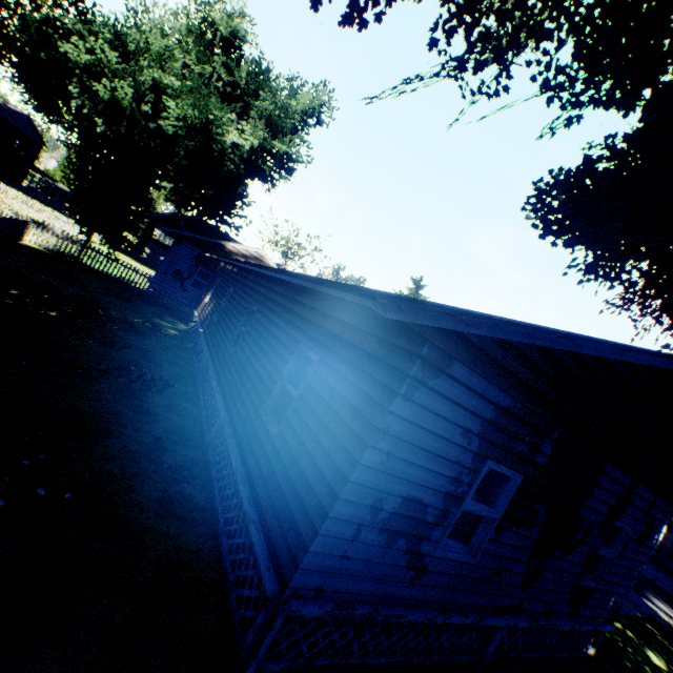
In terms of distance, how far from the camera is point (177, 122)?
3178 centimetres

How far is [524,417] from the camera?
5.02 meters

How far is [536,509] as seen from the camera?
5797 mm

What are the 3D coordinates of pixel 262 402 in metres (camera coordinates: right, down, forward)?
(-1.50, 1.33, 6.80)

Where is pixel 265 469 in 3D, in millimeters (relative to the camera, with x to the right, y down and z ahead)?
(-1159, 2171, 5492)

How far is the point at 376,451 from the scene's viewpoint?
3.96 m

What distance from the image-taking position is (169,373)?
11.8m

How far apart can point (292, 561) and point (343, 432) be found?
1.59 metres

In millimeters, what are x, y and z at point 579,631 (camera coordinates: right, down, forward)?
(5917, 7170, 8180)

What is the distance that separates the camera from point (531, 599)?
21.4ft

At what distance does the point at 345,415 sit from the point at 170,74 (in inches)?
1630

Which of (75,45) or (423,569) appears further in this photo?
(75,45)

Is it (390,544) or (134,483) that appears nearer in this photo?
(390,544)

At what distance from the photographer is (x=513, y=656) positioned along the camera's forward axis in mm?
6945

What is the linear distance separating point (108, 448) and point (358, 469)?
17.3 ft

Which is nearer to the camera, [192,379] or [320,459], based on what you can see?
[320,459]

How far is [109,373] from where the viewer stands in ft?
30.3

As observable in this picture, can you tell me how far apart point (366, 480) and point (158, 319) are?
58.6 ft

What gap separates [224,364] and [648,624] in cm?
2040

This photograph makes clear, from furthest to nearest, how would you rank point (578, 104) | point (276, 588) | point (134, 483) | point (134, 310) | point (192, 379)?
point (134, 310), point (192, 379), point (578, 104), point (134, 483), point (276, 588)

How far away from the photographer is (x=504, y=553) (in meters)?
5.70

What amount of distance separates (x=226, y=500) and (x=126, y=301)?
15.7 meters

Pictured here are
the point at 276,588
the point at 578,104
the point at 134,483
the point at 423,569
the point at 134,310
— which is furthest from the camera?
the point at 134,310
